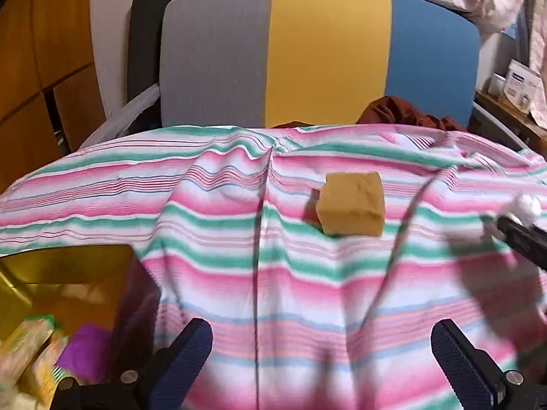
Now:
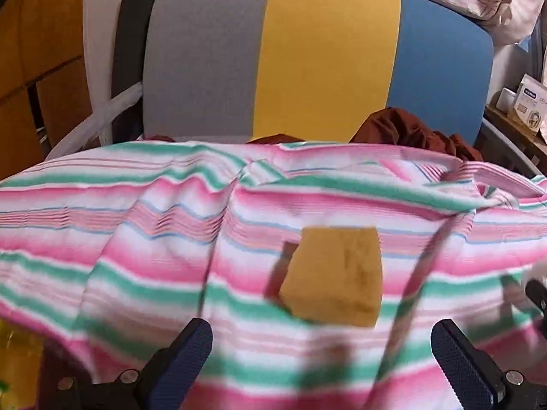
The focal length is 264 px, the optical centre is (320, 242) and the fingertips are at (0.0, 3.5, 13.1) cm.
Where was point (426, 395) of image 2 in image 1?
[427, 284]
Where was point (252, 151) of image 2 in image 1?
[275, 133]
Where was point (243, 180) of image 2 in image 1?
[276, 149]
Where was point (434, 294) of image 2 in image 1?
[425, 217]
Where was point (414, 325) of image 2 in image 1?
[411, 232]
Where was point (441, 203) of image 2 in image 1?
[427, 160]
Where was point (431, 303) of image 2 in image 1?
[423, 222]
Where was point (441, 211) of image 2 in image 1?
[428, 167]
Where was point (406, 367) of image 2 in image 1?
[409, 258]
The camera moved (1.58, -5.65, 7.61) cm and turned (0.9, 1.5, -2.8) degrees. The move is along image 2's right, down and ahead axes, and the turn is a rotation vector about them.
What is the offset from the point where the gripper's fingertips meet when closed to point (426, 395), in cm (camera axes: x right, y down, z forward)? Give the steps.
Same point in image 1: (427, 284)
Lens distortion: too large to triangulate
Estimated depth ≈ 14.1 cm
Right of the camera ≈ 6.9 cm
Down from the camera ≈ 10.0 cm
Offset = (right, down, depth) − fingertips = (6.9, 10.0, 14.1) − (0.0, 3.5, 13.1) = (6.9, 6.5, 1.0) cm
Between the fingers? no
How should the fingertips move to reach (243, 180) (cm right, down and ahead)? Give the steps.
Same point in image 1: (276, 149)
Lens distortion: small
With the camera's turn undone = (276, 149) rotated by (-0.9, -1.5, 2.8) degrees = (274, 151)
Parallax in x = 274 − 243 = 31 px
Pixels from centre = 274 − 320 = -46 px
Depth = (focal length × move right − pixels from centre × move ahead) / parallax = (264 × 1.58 − (-46) × 7.61) / 31 = (417.12 − (-350.06)) / 31 = 767.18 / 31 = 24.7 cm
Right of the camera ≈ -7.6 cm
Down from the camera ≈ -6.2 cm
Offset = (right, down, depth) − fingertips = (-7.6, -6.2, 24.7) − (0.0, 3.5, 13.1) = (-7.6, -9.7, 11.6) cm
Between the fingers? no
